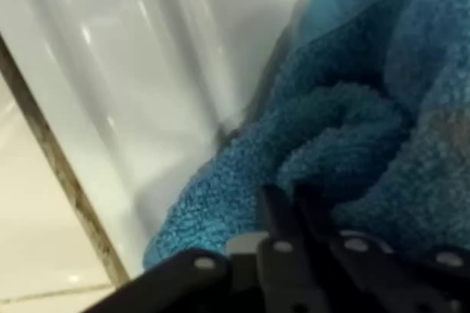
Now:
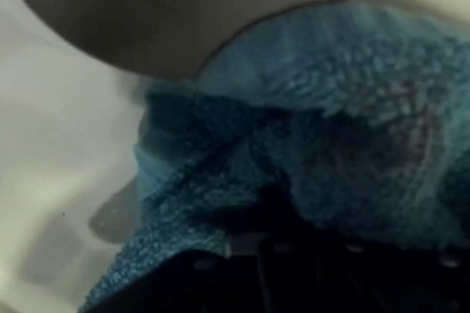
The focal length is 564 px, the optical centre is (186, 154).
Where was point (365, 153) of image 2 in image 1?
moved
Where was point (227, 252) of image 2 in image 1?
on the gripper
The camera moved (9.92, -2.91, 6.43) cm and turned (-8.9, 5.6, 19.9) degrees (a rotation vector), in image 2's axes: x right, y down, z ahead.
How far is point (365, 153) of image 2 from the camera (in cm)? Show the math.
Match in image 1: it moved, so can't triangulate
Depth by eye ~ 11.6 cm
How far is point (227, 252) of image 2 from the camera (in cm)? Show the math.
Match in image 1: it moves with the camera, so can't triangulate
Depth by eye ~ 12.9 cm
